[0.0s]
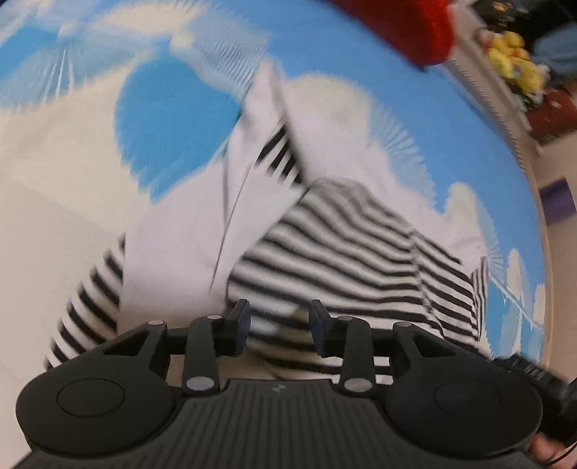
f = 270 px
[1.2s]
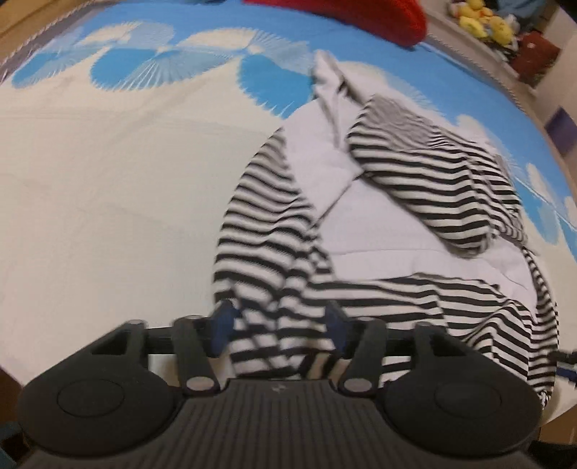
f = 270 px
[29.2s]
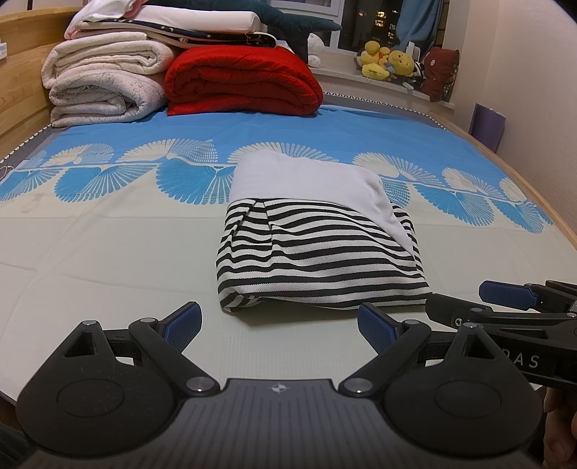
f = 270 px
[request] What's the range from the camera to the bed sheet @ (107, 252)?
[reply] roughly 13.6 in
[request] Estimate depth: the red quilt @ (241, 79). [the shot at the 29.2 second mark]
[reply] roughly 30.9 in
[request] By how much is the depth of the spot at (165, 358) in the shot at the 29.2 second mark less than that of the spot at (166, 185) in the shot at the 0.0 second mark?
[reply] 5.0 in
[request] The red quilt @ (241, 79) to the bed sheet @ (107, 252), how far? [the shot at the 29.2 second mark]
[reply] roughly 28.5 in
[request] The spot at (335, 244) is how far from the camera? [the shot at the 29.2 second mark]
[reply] roughly 11.8 in
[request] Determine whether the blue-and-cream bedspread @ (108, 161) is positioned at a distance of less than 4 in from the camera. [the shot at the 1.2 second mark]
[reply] no
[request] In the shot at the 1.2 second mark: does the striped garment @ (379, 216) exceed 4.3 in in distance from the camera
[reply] yes
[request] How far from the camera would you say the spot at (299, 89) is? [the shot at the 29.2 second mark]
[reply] roughly 32.7 in
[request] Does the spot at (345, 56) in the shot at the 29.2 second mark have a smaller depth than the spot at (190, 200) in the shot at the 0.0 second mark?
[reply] no
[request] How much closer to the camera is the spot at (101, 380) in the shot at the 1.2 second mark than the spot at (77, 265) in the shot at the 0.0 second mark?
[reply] 3.9 in
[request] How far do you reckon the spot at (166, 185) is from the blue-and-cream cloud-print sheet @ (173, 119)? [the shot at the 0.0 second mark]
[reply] roughly 2.6 in
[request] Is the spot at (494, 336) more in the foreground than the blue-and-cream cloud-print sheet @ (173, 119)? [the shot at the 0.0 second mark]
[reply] no
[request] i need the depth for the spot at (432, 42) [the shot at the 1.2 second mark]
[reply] roughly 30.2 in
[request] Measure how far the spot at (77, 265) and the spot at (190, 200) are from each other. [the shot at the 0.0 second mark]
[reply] roughly 4.0 in
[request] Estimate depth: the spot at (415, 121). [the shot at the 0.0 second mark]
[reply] roughly 15.6 in
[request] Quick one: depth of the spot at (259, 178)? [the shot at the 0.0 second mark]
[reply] roughly 8.4 in
